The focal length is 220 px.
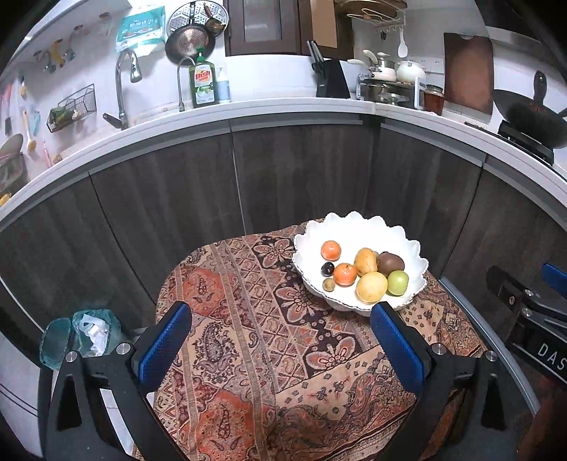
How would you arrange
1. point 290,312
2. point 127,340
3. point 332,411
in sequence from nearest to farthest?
point 332,411 → point 290,312 → point 127,340

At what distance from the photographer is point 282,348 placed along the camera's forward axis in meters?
0.328

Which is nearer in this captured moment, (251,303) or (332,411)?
(332,411)

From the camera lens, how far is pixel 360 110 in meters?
0.525

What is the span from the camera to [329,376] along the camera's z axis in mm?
286

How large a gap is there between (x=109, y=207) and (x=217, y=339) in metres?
0.457

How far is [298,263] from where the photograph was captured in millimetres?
408

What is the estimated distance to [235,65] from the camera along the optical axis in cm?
76.1

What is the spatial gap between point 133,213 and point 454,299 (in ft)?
2.968

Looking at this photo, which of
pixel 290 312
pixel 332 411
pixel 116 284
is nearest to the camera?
pixel 332 411

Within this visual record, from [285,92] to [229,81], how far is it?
299mm

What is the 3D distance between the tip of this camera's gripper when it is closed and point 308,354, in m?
0.245

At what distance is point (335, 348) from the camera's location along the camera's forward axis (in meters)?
0.324

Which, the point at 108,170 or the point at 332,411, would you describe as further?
the point at 108,170

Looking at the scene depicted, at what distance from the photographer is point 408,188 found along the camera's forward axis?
0.531 meters

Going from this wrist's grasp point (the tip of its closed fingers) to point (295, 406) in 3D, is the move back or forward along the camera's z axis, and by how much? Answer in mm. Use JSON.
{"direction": "forward", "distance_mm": 118}

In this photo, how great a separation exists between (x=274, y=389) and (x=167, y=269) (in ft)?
1.740

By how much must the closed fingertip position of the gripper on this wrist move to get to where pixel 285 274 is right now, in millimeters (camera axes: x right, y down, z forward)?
(10, 37, 334)

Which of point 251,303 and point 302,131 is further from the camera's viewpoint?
point 302,131

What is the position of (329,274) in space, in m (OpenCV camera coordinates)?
(0.100, 0.068, 0.437)

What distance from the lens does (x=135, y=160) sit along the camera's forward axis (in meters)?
0.424

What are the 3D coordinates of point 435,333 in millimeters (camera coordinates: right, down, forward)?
(287, 171, 303)

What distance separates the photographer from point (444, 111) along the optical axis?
67.4 cm

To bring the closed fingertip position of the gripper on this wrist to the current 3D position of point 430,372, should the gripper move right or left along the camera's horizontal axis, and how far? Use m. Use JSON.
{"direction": "right", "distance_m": 0.056}

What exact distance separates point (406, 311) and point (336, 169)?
1.526 feet

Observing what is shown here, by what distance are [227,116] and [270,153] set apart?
0.511 ft

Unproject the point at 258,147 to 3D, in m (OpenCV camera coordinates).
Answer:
(-0.057, -0.241, 0.528)
